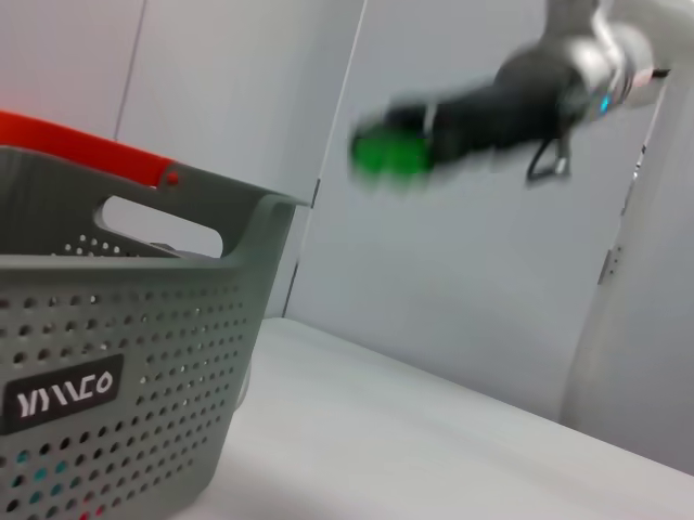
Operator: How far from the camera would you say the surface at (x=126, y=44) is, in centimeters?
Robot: 56.5 cm.
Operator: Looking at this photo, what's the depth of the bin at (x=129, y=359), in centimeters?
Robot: 29.0 cm.
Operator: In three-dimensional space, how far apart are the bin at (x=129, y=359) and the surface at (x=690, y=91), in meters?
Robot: 0.742 m.
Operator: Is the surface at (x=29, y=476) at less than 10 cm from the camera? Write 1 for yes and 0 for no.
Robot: 0
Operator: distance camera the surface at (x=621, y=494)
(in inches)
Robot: 24.7 in.
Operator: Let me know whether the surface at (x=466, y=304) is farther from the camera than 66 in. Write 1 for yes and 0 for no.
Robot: 0
